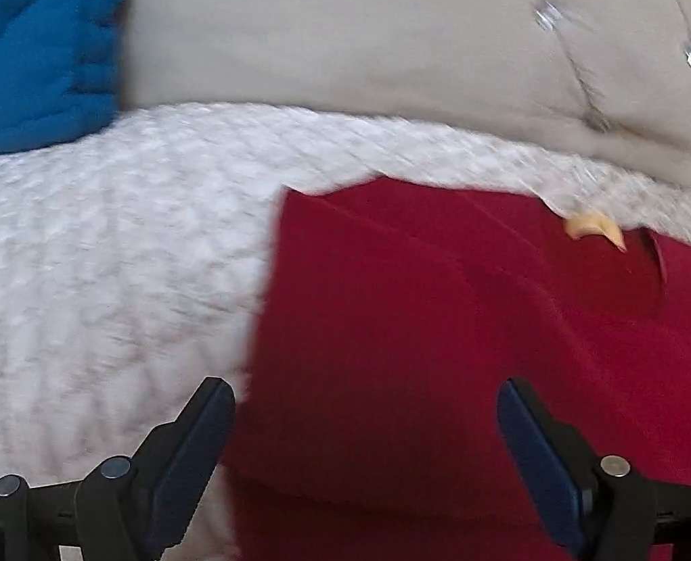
Point (206,459) is at a depth of 95 millimetres.
Subtracting the depth of point (404,398) from that of point (276,138) gives 186 millimetres.
The picture puts point (582,517) at a depth of 61 millimetres.
For point (502,123) versus point (474,464), the deeper object is point (502,123).
Point (302,42) has a depth from the camera of 372 millimetres.
